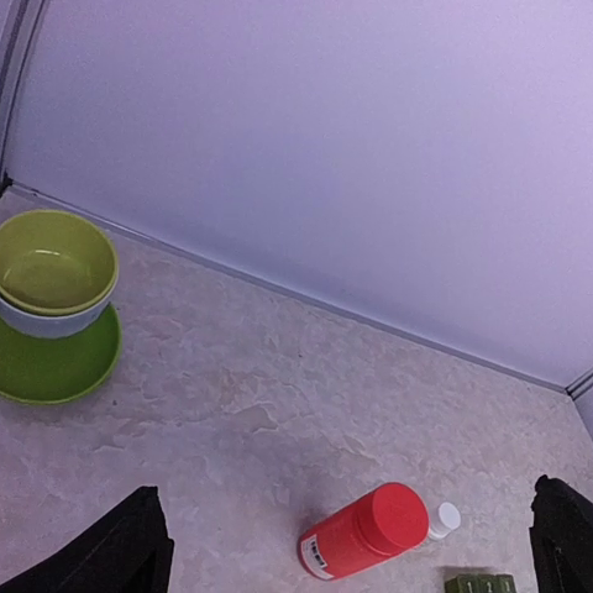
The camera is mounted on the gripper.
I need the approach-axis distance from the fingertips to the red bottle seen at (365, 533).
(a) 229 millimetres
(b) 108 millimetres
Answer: b
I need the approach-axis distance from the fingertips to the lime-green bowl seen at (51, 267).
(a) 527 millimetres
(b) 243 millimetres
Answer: b
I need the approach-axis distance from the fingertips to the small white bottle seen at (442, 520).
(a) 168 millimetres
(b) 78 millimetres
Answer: a
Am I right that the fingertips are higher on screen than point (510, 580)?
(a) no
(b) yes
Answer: b
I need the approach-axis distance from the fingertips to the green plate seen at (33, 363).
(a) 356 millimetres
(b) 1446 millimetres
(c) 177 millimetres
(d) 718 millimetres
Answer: c
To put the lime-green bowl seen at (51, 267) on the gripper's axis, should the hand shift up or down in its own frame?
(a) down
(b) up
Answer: a
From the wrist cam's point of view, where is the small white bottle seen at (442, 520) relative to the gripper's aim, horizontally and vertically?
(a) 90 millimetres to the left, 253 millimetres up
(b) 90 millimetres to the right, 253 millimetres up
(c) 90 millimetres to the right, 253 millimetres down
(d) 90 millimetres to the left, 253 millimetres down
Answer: c
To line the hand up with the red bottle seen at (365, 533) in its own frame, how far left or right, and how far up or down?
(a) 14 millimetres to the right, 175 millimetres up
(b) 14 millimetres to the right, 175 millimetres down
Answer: b
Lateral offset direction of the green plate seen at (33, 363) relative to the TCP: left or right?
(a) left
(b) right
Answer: a
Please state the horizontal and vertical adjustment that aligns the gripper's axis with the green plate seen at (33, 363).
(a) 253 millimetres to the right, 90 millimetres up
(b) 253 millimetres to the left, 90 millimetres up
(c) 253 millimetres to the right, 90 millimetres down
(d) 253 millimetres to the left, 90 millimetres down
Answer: d
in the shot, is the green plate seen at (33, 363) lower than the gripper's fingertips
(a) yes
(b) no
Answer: b
